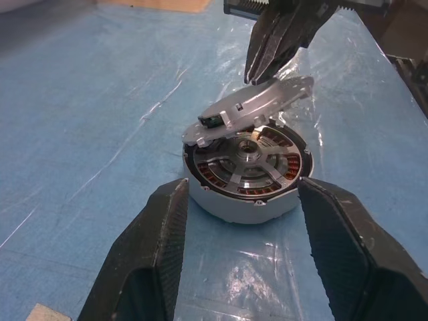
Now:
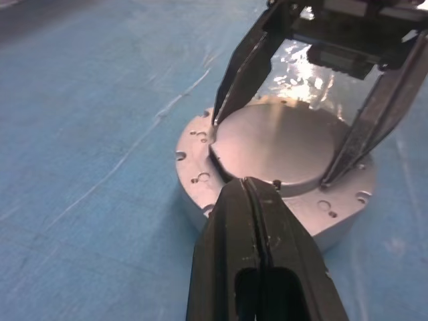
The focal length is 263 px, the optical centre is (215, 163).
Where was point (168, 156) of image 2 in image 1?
[154, 148]
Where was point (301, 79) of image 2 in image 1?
hidden
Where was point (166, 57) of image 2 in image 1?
[144, 71]
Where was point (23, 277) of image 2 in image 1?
[59, 231]
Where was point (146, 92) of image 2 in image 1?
[130, 100]
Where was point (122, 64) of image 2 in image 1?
[107, 76]
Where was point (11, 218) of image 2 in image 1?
[39, 195]
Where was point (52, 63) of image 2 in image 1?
[44, 75]
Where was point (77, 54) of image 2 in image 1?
[65, 67]
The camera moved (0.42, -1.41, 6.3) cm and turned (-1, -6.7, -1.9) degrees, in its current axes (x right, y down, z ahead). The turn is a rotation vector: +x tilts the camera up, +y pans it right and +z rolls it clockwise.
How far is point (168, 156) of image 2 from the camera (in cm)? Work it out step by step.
Match in image 1: (154, 148)
Lens distortion: small
With the camera's turn undone = (154, 148) rotated by (1, 6.7, 1.9) degrees = (186, 142)
Disparity in x = 186 - 168 = 18 px
Pixels from centre = 186 - 215 = -29 px
Depth = (focal length * move right - pixels from centre * move ahead) / disparity = (263 * 0.42 - (-29) * 6.3) / 18 = (110.46 - (-182.7)) / 18 = 293.16 / 18 = 16.3 cm
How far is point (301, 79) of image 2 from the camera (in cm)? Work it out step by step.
Match in image 1: hidden, so can't triangulate
Depth by eye: about 24.4 cm
